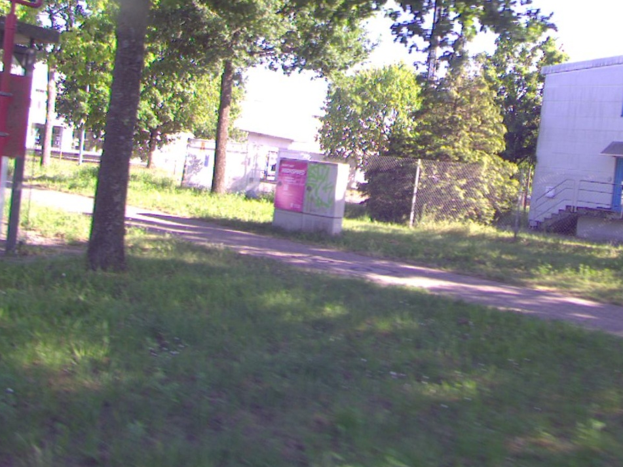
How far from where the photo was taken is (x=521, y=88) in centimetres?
2960

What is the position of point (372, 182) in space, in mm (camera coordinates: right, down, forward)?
(1780, -1425, 18540)

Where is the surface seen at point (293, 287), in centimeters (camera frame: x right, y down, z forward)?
(-17, 57, 721)

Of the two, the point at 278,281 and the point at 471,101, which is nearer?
the point at 278,281

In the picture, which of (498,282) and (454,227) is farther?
(454,227)

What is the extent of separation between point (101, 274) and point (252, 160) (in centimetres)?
1402

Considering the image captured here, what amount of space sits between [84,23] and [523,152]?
1847 cm

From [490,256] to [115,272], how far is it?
693cm

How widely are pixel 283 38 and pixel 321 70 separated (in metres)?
1.22

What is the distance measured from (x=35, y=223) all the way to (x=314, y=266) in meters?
4.07

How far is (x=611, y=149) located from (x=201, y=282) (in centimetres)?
2128

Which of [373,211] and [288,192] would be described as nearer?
[288,192]

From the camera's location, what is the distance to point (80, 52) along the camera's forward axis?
829 inches

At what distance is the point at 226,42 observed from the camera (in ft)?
47.2

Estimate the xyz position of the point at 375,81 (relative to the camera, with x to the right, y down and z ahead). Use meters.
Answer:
(4.96, -11.38, 49.63)

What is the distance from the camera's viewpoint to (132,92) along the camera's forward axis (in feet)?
22.3

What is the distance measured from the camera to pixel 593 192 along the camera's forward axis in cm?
2475

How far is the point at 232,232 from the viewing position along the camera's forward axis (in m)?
12.3

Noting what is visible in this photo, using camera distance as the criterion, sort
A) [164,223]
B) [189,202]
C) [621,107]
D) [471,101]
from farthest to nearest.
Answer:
[621,107] → [471,101] → [189,202] → [164,223]

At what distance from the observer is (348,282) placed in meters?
7.60

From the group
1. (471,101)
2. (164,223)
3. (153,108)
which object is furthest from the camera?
(153,108)

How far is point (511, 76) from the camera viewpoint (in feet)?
88.8

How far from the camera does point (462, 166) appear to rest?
1739cm
